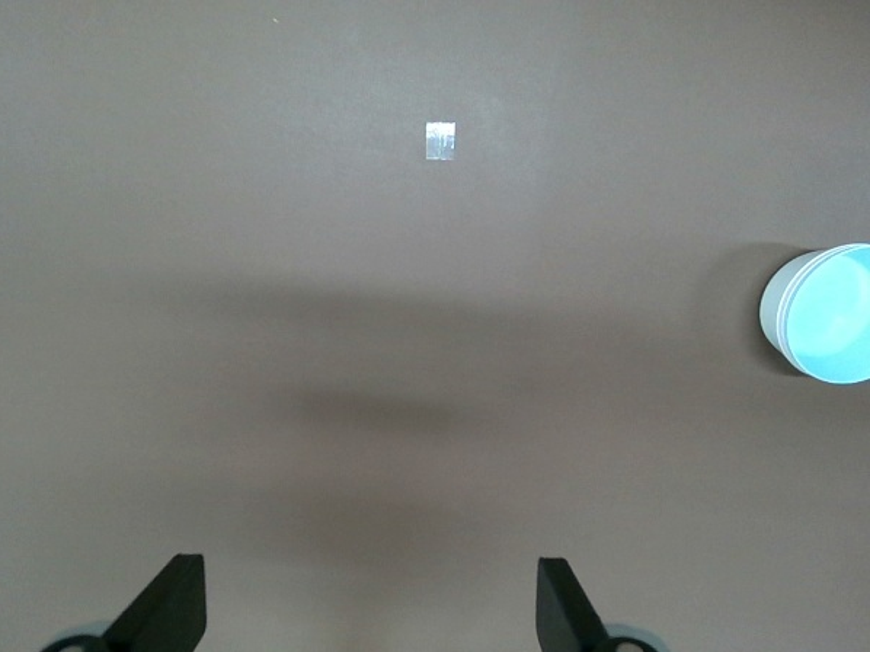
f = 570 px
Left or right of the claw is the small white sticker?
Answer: right
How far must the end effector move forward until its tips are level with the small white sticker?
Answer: around 33.0 centimeters
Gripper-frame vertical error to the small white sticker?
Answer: up by 22.3 centimeters
